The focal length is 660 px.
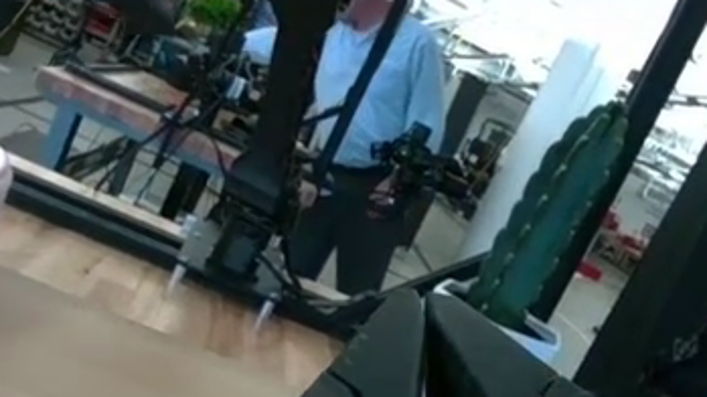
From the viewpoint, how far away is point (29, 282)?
0.26m

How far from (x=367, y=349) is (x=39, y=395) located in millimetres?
155

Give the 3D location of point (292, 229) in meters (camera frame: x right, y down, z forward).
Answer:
(-0.071, 0.038, 0.782)

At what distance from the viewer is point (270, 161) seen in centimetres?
73.4

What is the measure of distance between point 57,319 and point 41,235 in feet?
1.66

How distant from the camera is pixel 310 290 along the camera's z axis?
840 mm

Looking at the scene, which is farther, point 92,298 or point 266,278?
point 266,278

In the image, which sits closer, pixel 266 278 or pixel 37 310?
pixel 37 310

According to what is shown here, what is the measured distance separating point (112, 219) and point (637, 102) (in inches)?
24.58

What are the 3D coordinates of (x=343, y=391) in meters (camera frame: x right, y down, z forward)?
(-0.001, 0.020, 0.069)

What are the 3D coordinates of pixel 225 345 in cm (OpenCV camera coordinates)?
(-12.4, 14.3, 64.0)

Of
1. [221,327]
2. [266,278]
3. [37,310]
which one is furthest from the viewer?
[266,278]

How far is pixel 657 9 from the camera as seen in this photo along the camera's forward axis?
4.13m

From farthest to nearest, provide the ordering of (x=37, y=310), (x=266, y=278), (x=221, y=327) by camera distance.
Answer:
(x=266, y=278), (x=221, y=327), (x=37, y=310)

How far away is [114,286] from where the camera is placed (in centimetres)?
65.3

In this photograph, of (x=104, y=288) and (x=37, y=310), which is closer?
(x=37, y=310)

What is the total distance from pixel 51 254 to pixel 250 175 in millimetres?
221

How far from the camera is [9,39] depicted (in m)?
4.71

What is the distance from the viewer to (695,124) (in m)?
4.10

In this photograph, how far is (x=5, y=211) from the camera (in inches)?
27.97

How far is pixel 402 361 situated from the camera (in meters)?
0.08

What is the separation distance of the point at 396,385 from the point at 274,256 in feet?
2.41

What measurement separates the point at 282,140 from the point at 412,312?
0.64m
